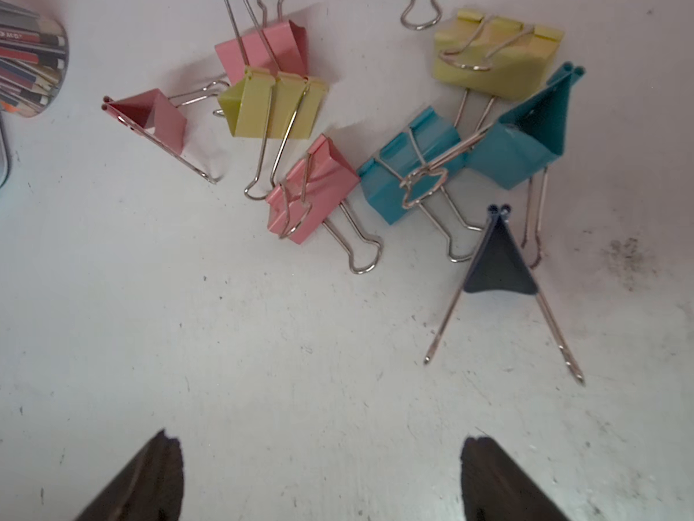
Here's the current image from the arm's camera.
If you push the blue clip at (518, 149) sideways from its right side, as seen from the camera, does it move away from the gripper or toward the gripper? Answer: Toward the gripper
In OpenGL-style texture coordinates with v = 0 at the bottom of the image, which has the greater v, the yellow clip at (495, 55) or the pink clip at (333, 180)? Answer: The yellow clip
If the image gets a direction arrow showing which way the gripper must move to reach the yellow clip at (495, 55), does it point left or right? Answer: Right
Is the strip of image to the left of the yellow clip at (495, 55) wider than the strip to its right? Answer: Yes
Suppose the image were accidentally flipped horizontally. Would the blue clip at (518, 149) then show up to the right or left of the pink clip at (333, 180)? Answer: Left
